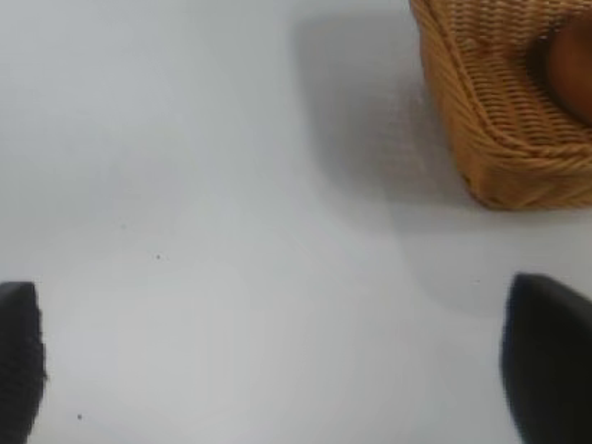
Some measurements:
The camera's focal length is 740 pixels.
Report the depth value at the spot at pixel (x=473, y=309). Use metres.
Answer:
0.42 metres
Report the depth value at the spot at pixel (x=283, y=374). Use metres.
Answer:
0.39 metres
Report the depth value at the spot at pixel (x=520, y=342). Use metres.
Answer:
0.12 metres
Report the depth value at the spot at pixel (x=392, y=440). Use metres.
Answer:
0.37 metres
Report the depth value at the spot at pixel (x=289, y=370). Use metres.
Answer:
0.39 metres
